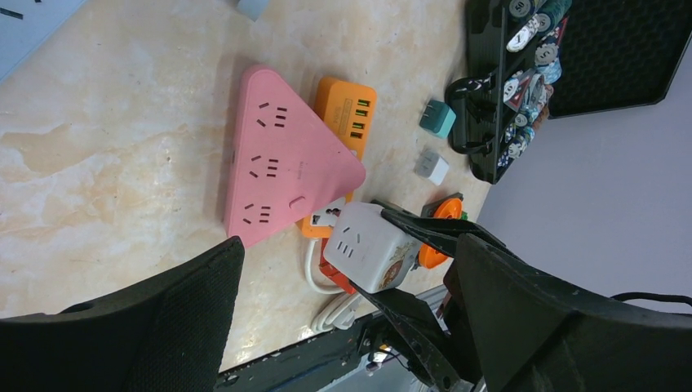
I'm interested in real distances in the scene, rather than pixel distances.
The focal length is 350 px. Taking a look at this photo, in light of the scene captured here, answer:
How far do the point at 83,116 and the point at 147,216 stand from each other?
0.276 ft

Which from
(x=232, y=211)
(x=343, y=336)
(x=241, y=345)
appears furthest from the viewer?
(x=343, y=336)

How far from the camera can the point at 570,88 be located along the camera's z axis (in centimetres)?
66.9

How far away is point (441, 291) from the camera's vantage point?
83.5cm

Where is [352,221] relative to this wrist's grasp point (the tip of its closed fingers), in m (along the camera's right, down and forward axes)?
(0.001, 0.002, 0.143)

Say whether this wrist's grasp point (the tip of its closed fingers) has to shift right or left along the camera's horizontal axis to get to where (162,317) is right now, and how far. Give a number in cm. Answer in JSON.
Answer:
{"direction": "left", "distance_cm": 4.5}

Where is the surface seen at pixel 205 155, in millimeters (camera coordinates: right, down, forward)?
(-118, -33, 283)

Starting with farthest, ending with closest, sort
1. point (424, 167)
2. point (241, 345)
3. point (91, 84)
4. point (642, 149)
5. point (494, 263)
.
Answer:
1. point (642, 149)
2. point (424, 167)
3. point (241, 345)
4. point (91, 84)
5. point (494, 263)

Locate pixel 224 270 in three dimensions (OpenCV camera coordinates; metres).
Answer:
(-0.045, 0.026, 0.124)

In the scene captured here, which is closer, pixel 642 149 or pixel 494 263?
pixel 494 263

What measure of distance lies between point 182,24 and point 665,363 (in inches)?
11.08

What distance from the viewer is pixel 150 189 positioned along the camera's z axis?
263 millimetres

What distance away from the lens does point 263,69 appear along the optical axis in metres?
0.255

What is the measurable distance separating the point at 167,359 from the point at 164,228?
0.734 ft

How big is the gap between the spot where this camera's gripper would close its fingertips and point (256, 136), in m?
0.159

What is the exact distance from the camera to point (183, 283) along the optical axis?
0.306 ft

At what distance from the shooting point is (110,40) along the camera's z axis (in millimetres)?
211

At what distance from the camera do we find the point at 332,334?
0.537 metres

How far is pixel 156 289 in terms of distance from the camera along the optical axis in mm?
87

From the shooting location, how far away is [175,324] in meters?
0.089

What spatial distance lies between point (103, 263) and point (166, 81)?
14.2 centimetres

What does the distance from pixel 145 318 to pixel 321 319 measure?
42.5 cm

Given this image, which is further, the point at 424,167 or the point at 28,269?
the point at 424,167

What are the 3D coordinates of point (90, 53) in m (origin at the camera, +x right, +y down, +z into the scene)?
(-0.155, -0.085, 0.207)

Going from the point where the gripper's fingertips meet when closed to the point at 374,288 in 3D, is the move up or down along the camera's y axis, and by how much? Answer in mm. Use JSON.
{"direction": "down", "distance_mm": 53}

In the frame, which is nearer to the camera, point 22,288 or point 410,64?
point 22,288

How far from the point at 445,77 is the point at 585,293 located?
1.492 feet
